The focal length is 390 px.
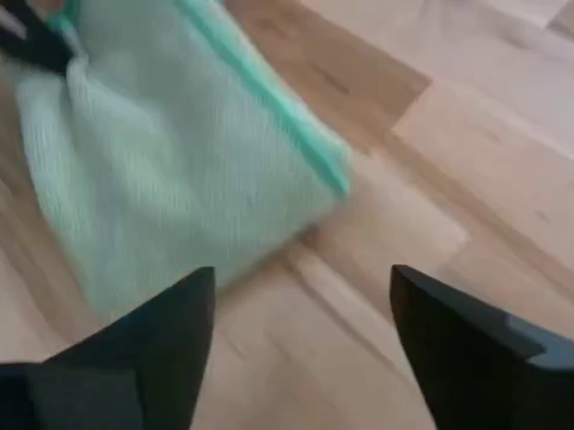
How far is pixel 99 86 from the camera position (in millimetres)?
176

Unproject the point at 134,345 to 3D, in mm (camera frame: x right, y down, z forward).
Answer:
(-25, 21, 61)

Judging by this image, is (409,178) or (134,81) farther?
(134,81)

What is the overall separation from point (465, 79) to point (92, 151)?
16.2 centimetres

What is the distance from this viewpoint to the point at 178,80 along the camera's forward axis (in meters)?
0.167

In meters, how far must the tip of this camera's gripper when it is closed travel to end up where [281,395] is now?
0.054

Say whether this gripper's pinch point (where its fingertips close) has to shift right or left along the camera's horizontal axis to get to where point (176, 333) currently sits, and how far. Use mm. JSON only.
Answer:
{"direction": "left", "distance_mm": 26}

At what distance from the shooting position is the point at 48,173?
16.3 centimetres

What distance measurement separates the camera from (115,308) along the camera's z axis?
156 millimetres

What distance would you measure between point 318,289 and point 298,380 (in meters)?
0.033

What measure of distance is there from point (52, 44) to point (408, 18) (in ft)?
0.545

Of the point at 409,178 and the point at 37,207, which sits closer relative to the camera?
the point at 409,178

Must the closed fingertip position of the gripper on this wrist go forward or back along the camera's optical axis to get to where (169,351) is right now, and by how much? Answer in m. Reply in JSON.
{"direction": "back", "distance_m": 0.041}

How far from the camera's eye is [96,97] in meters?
0.170

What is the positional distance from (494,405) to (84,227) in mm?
156

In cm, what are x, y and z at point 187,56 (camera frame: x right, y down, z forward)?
(-4.4, -6.9, 16.7)

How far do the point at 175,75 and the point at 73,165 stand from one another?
6.0cm

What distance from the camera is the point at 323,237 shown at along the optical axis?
15.3 cm

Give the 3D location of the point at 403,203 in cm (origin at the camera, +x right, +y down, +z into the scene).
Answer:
(4.5, -0.4, 15.2)

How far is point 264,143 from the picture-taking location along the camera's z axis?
0.150m

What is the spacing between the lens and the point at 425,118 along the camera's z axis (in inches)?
6.34

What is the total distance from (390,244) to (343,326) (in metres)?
0.035

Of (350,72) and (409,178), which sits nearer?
(409,178)

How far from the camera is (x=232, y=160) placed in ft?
0.501

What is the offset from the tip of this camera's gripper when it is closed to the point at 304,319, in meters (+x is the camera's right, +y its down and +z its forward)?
(0.001, 0.020, 0.035)
